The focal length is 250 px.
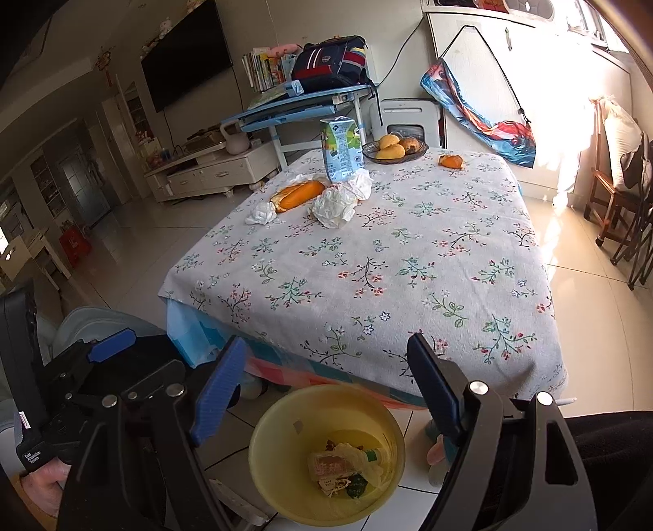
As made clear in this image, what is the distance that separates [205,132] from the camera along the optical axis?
60.76 inches

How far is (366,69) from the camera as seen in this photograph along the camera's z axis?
38.79 inches

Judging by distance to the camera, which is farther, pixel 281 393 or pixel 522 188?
pixel 522 188

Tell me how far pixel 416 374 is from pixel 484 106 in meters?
1.270

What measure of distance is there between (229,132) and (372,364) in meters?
1.705

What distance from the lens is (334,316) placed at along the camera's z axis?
0.714 ft

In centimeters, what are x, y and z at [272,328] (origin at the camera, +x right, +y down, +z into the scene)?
(-5.5, 5.5, 24.8)

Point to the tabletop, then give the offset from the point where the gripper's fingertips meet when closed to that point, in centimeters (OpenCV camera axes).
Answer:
(408, 262), offset (8.3, -4.9, 11.9)

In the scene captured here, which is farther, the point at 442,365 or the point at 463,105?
the point at 463,105

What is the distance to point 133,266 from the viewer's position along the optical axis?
1.433 meters

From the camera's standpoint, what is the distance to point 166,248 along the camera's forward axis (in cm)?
144.6

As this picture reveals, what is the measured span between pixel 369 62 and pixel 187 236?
1543 mm

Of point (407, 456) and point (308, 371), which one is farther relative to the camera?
point (407, 456)

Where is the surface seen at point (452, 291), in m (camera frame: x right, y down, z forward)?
(0.114, 0.015, 0.207)

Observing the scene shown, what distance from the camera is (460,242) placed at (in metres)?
0.250

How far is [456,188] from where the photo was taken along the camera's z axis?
346 millimetres

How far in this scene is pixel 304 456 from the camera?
416 mm

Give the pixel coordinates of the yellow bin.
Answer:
(282, 425)

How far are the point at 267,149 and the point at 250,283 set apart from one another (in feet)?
5.010
